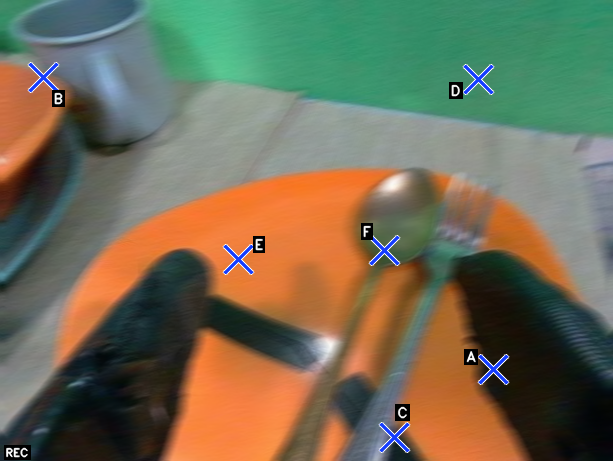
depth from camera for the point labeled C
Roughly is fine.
151 mm.
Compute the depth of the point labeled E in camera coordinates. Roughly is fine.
212 mm.
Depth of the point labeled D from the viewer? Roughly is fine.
274 mm.
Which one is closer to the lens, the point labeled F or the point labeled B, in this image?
The point labeled F.
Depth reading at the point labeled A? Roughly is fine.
83 mm.
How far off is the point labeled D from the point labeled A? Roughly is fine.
248 mm.
